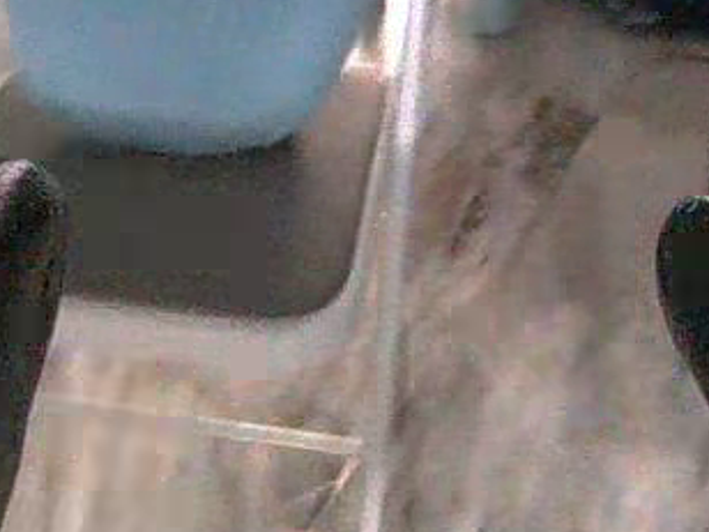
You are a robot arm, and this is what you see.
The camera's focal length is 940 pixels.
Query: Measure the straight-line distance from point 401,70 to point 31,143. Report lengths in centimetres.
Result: 31.2 centimetres
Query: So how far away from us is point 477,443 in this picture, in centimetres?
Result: 106.1 centimetres
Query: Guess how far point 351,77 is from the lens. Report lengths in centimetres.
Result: 84.7 centimetres
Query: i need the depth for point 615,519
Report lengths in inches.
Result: 39.4 inches
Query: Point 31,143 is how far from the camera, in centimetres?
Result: 75.4 centimetres
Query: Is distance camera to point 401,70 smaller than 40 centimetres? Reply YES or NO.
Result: NO
